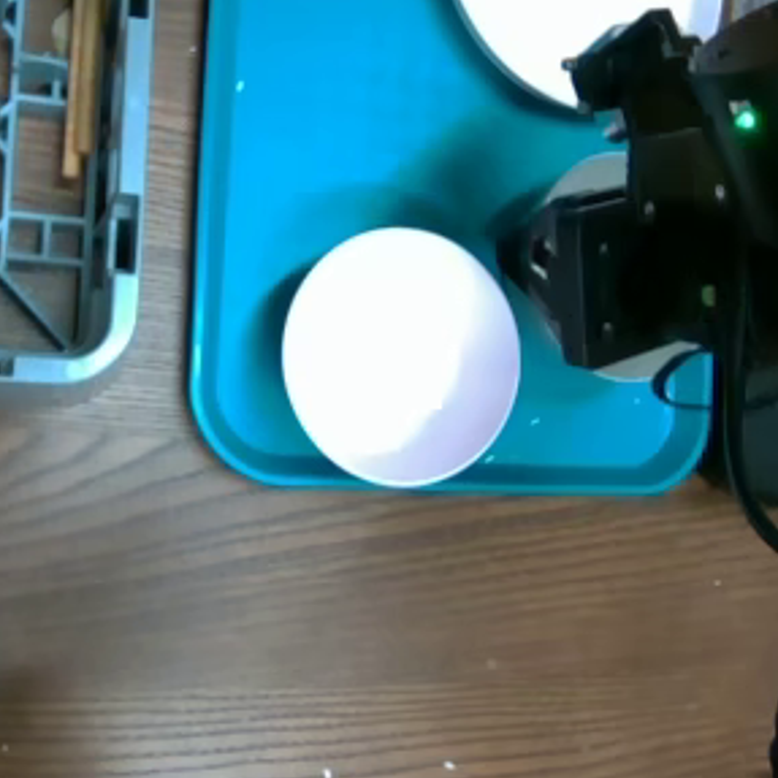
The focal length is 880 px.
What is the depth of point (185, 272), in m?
0.427
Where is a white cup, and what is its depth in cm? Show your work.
Pixel: (399, 332)
Endpoints: (401, 229), (401, 486)
Apparent span = 486 - 229 = 257 px
Physical span ~ 12.1 cm
Depth = focal length * physical span / apparent span = 880 * 12.1 / 257 = 41.4 cm
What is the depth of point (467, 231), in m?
0.478
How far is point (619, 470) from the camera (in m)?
0.504
